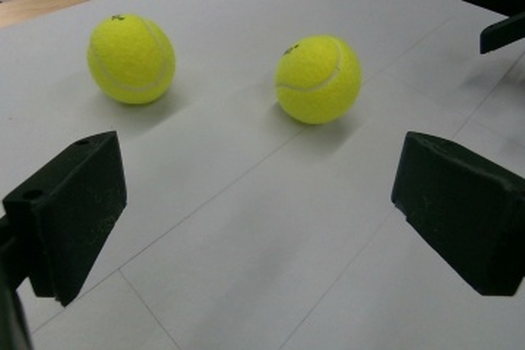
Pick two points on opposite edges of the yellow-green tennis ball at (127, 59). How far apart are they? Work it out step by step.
Physical span ≈ 6.1 cm
Opposite edges: (88, 59), (174, 59)
Span in pixels = 174 - 88 = 86 px
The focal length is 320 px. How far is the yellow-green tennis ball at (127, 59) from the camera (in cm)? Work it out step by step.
Depth = focal length * physical span / span in pixels = 320 * 6.1 / 86 = 22.7 cm
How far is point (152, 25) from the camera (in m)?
0.233
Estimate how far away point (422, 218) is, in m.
0.086
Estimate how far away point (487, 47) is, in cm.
30.4
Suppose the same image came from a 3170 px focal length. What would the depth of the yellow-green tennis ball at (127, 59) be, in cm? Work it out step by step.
Depth = focal length * physical span / span in pixels = 3170 * 6.1 / 86 = 224.8 cm
